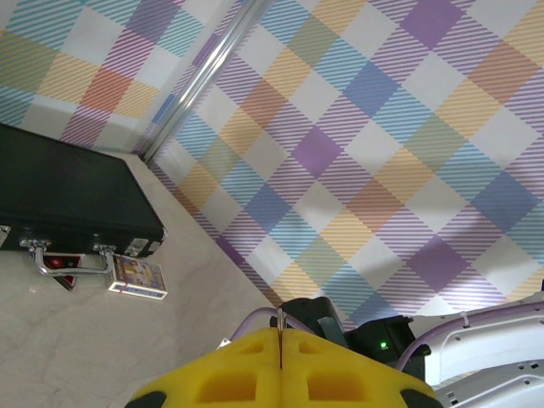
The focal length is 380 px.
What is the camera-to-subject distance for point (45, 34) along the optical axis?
1.945 feet

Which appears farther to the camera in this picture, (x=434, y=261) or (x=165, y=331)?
(x=434, y=261)

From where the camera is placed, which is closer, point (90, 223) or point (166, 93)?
point (90, 223)

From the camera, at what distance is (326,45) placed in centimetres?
82.9

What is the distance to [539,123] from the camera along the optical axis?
68.7cm

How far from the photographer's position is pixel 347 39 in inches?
31.96

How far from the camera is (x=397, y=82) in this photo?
0.78m

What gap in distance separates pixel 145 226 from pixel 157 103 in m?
0.43

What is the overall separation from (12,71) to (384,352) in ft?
2.22

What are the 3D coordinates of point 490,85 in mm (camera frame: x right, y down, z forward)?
(422, -231, 714)

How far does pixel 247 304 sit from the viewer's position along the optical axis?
28.98 inches

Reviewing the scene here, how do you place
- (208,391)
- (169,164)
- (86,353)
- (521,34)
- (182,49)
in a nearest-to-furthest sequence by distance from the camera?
(208,391) → (86,353) → (521,34) → (182,49) → (169,164)

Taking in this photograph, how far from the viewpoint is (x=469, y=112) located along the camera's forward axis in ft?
2.39

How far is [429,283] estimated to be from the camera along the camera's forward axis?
770mm

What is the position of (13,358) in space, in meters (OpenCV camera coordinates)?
(-0.257, 0.154, 0.371)

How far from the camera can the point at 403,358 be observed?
1.245 feet

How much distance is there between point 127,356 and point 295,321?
0.767ft

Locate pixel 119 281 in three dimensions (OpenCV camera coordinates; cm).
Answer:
(-21.3, 10.9, 52.4)

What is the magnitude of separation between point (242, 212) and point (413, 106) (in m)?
0.45

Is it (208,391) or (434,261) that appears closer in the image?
(208,391)

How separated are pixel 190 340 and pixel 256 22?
2.363ft

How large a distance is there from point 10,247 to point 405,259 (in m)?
0.69

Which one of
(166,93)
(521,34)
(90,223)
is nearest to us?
(90,223)
